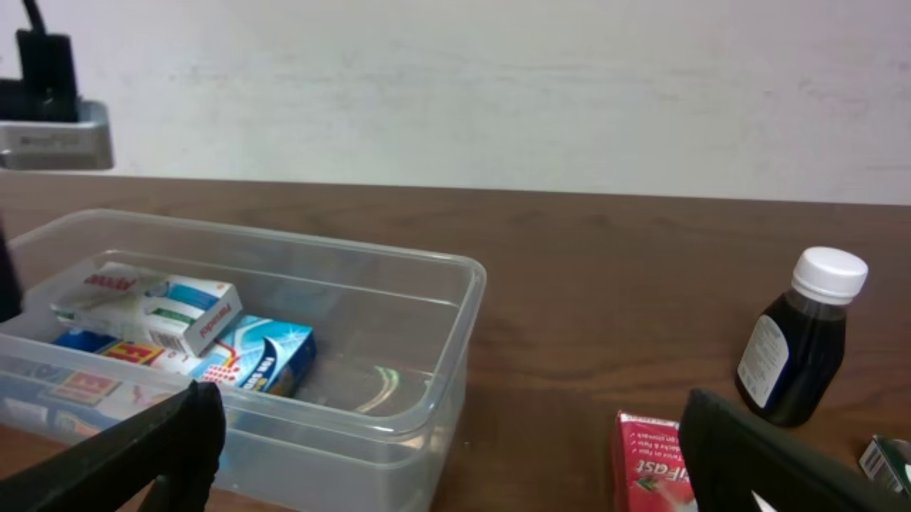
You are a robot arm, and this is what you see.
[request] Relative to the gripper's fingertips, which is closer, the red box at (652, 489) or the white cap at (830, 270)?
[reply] The red box.
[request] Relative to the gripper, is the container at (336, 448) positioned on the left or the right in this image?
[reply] Left.
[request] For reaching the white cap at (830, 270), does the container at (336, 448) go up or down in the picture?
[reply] Up.
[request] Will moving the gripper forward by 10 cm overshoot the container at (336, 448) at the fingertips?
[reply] Yes.
